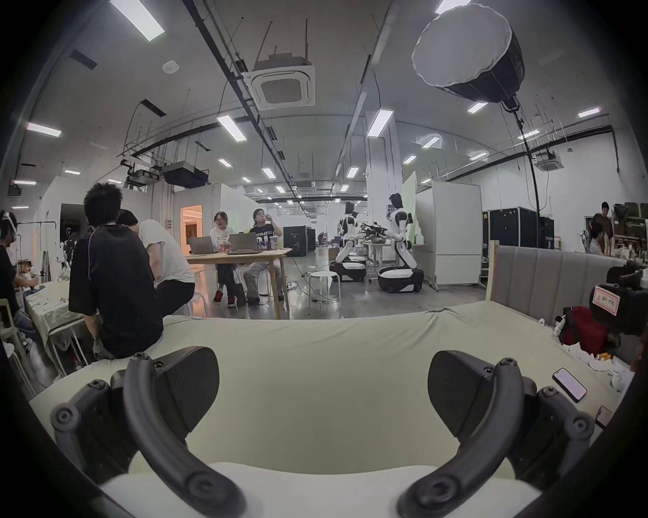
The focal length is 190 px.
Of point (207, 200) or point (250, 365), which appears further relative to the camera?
point (207, 200)

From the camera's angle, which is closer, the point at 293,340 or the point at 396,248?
the point at 293,340

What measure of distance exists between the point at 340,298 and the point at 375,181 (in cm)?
431.4

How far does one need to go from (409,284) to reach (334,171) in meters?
6.687

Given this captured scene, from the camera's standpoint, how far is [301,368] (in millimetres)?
527

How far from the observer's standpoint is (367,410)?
34.9cm

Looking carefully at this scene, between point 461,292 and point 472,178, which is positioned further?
point 472,178

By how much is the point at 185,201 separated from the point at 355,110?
644.5cm

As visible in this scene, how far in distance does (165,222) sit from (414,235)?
763.1 centimetres

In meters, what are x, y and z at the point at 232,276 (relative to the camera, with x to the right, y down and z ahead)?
(-1.196, 0.222, 2.303)

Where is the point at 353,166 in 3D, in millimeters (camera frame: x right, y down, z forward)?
(1082, -3450, 6517)

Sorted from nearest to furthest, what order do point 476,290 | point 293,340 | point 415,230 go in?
point 293,340
point 476,290
point 415,230

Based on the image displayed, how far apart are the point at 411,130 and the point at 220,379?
771.6 centimetres

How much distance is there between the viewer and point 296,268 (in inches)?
205.02

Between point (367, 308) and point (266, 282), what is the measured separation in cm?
138.8

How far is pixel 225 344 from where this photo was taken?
636 millimetres

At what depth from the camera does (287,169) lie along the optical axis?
773.3 cm

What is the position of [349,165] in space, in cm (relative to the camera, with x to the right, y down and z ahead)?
(96.2, -358.5, 672.8)

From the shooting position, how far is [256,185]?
7497 mm

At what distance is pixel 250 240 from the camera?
193.5cm

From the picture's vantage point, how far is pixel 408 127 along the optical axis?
5277 millimetres

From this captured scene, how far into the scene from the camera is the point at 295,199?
25.255 feet

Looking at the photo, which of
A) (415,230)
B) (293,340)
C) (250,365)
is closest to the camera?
(250,365)
